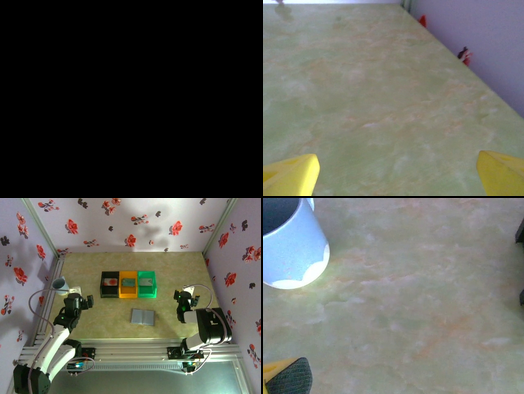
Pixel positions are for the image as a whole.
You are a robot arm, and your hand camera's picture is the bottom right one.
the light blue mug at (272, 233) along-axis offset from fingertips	4.9 in
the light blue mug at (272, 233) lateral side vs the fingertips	left
